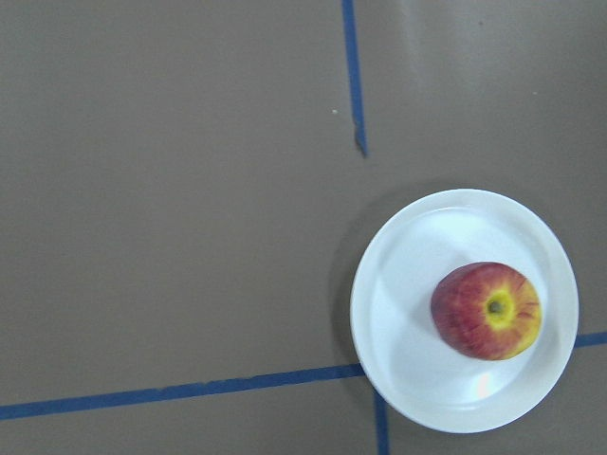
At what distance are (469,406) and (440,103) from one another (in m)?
0.25

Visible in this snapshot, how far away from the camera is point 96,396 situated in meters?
0.33

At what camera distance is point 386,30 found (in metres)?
0.38

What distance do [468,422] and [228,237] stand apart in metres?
0.24

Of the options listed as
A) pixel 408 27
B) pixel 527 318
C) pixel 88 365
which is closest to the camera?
pixel 527 318

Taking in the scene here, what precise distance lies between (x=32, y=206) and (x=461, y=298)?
1.054ft

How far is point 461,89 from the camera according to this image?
0.38 m

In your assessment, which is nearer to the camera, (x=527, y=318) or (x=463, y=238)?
(x=527, y=318)

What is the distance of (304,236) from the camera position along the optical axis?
353 millimetres

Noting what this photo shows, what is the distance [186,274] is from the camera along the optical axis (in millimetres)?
340

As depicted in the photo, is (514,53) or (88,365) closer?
(88,365)

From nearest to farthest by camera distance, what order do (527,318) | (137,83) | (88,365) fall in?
(527,318)
(88,365)
(137,83)

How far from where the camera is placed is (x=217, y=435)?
1.086 feet

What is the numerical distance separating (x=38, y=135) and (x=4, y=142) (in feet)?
0.08

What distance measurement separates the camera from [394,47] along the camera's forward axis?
0.38 m

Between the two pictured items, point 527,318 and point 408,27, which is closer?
point 527,318

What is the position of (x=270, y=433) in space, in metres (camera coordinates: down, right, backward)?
(0.156, -0.025, -0.336)

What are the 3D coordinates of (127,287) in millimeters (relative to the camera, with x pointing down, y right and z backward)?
(44, -134, -334)

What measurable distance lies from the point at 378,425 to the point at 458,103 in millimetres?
274

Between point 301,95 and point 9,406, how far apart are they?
1.058 ft

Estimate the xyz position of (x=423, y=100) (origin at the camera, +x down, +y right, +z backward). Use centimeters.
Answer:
(-11.0, 10.2, -37.5)

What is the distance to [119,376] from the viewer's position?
0.33 m

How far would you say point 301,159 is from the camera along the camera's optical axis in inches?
14.12
